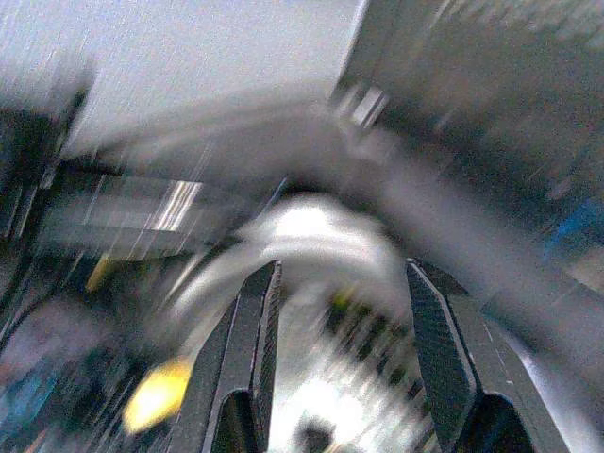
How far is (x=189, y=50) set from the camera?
0.39 m

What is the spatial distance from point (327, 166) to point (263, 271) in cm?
34.0

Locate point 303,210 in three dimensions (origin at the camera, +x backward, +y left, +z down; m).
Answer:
(-0.471, -0.001, -0.011)

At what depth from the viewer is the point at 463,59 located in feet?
1.12

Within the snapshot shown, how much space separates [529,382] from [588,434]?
328 millimetres

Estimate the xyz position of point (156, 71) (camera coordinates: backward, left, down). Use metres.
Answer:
(-0.384, 0.147, -0.150)

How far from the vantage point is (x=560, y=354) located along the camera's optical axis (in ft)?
1.03

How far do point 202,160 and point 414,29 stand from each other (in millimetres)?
238

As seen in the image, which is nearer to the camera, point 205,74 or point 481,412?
point 481,412

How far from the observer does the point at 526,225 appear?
1.016 ft

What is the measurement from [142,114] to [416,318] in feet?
1.23

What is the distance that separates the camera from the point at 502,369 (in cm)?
6.8

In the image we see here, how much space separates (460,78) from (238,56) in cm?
22.8

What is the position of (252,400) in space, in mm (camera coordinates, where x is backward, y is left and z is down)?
(-69, 9, 33)

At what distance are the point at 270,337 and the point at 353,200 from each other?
38.9cm

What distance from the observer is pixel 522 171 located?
325mm

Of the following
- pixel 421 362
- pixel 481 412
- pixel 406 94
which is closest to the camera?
pixel 481 412

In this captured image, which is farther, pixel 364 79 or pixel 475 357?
pixel 364 79

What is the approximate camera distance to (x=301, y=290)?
533 mm

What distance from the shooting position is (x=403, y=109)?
39.6 cm

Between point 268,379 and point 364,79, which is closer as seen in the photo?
point 268,379

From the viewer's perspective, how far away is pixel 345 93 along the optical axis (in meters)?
0.43

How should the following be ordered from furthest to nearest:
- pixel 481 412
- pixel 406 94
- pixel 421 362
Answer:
pixel 406 94, pixel 421 362, pixel 481 412
